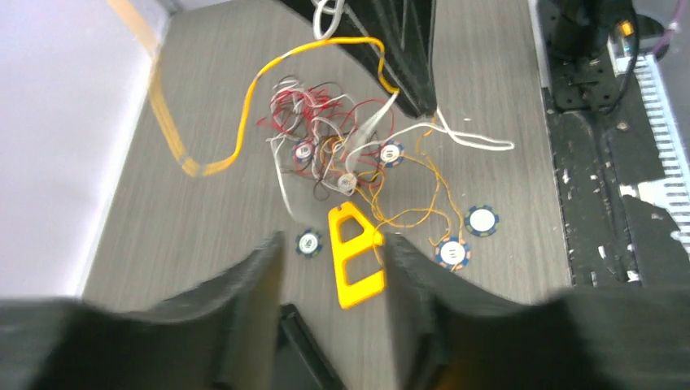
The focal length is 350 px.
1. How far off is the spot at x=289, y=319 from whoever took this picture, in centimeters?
around 42 centimeters
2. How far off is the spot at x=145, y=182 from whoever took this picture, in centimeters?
around 62 centimeters
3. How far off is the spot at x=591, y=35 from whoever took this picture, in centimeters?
around 42 centimeters
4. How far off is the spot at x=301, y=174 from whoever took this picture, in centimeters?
around 53 centimeters
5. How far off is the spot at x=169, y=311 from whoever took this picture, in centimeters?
around 7 centimeters
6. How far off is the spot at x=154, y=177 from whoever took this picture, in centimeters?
around 62 centimeters
